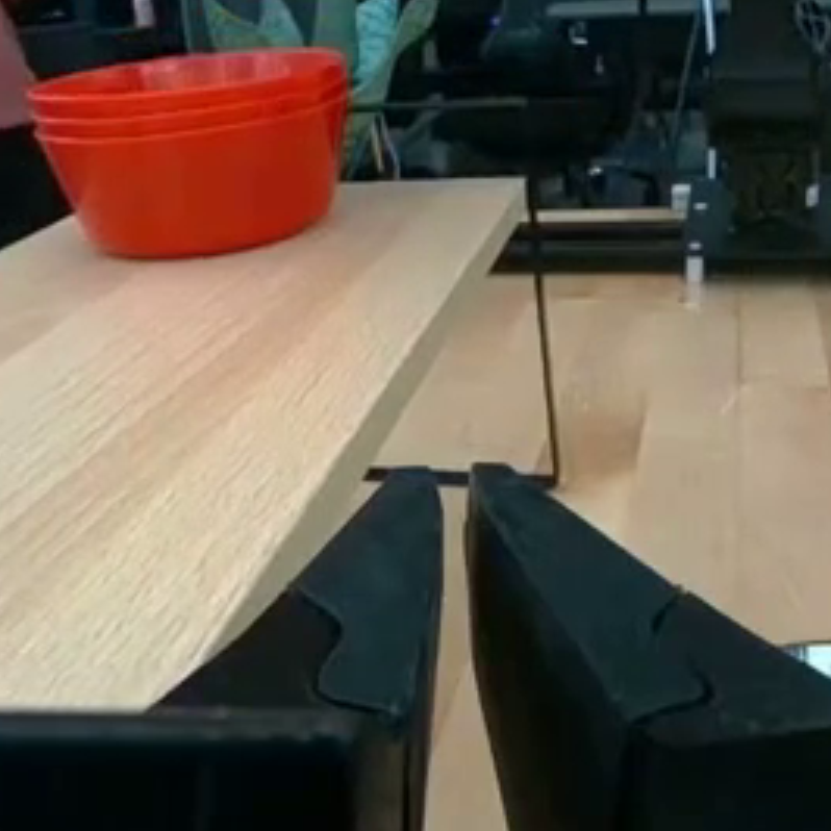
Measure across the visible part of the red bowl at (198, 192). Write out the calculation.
Physical size ≈ 9.8 cm
Edges: (69, 197), (334, 172)
Apparent size = √((334 - 69)² + (197 - 172)²) = 266 px
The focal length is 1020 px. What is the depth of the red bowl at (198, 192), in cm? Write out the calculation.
Distance from the camera = focal length × physical size / apparent size = 1020 × 9.8 / 266 = 37.6 cm
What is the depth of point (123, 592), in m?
0.182
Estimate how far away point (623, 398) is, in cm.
55.7
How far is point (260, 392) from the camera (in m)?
0.255
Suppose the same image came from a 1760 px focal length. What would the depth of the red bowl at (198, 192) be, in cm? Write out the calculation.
Distance from the camera = focal length × physical size / apparent size = 1760 × 9.8 / 266 = 64.8 cm
